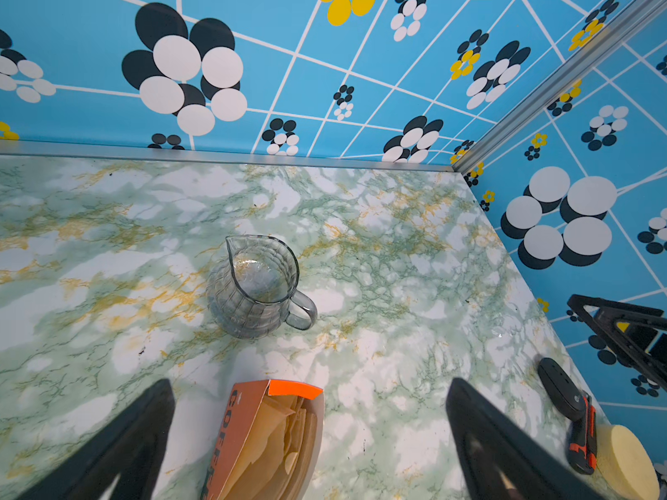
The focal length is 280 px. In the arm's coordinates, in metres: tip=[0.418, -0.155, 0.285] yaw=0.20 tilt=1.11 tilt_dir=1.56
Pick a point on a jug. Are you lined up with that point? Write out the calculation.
Jug: pixel (256, 275)
Spot straight below the gripper: (205, 424)
Gap right in the image ≈ 0.036 m
Gap up in the image ≈ 0.169 m
Image right, in the arm's axes = (cos(yaw), sin(yaw)) = (cos(0.20), sin(0.20)) = (0.980, 0.199)
Image up, in the arm's axes = (-sin(yaw), cos(yaw)) = (-0.199, 0.980)
Move = gap right × image right + gap up × image up = 0.036 × (0.980, 0.199) + 0.169 × (-0.199, 0.980) = (0.002, 0.173) m
Goal = tip + move = (0.418, -0.155) + (0.002, 0.173) = (0.420, 0.018) m
Length of the move = √(0.002² + 0.173²) = 0.173 m
Lined up (within 0.02 m)? 0.173 ≥ 0.02, so no
